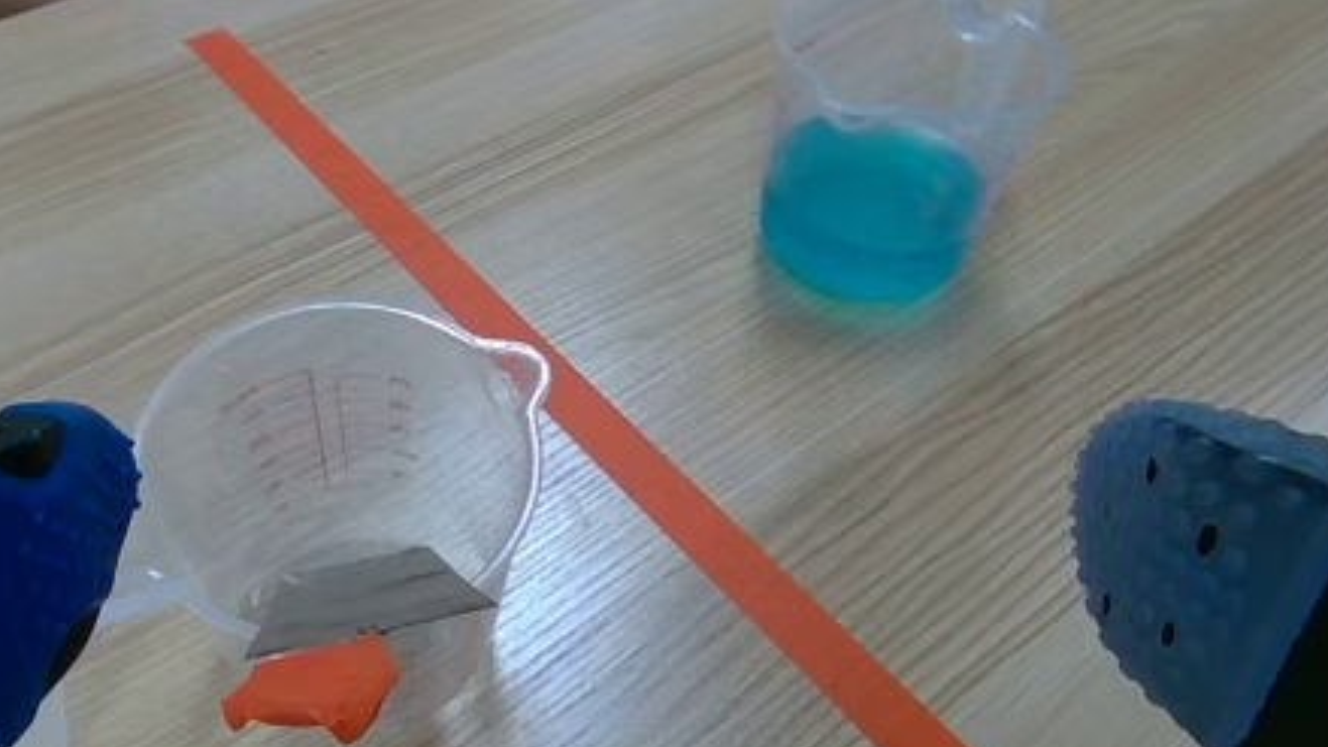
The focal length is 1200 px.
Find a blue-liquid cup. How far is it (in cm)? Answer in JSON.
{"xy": [915, 86], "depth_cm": 43.6}
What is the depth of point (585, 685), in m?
0.329
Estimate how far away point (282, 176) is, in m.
0.466
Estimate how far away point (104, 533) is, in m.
0.109
